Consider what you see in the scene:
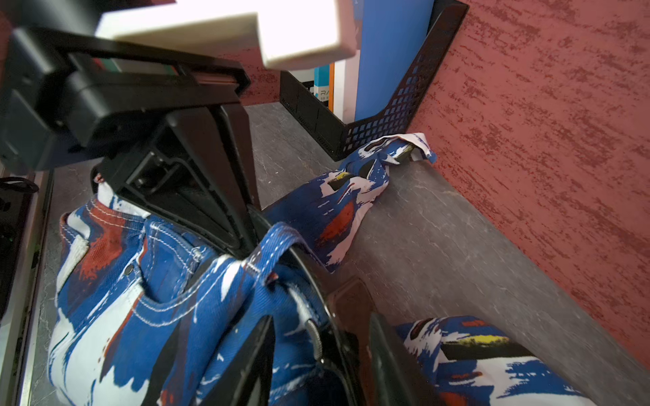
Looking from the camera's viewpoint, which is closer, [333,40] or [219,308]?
[333,40]

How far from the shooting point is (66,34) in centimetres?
7.3

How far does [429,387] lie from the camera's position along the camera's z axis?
0.194 feet

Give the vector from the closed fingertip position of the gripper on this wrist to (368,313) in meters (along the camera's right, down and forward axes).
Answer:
(0.021, -0.001, 0.011)

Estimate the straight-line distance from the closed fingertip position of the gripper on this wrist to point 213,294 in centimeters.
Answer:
5.2

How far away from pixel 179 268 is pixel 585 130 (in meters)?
0.557

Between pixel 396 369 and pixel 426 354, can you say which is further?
pixel 426 354

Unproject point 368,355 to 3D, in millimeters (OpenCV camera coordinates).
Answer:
(20, 60, 94)

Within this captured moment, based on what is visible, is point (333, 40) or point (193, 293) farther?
point (193, 293)

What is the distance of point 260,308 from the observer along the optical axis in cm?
10.2

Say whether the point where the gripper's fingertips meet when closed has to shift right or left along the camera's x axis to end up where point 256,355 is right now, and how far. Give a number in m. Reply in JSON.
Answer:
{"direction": "left", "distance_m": 0.021}

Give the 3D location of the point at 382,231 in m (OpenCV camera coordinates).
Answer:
(0.114, 0.056, 0.425)

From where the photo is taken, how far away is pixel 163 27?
0.080 metres

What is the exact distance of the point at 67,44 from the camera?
72 millimetres

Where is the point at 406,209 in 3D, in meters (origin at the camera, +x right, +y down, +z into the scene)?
(0.178, 0.020, 0.472)

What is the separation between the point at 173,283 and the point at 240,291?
0.204ft

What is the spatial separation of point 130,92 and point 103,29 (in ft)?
0.085

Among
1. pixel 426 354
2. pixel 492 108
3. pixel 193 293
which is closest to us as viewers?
pixel 193 293

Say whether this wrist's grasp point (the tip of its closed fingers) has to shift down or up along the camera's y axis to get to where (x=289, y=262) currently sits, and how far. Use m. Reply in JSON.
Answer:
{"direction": "up", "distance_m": 0.022}

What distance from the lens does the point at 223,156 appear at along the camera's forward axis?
0.115 meters

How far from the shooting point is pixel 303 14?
0.232 feet

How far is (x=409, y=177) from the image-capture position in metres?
0.537

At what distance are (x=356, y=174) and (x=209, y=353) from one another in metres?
0.366

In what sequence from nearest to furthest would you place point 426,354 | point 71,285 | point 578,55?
point 71,285
point 426,354
point 578,55

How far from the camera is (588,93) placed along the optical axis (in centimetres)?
33.8

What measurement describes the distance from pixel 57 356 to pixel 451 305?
43.8cm

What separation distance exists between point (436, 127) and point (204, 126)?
58.2 cm
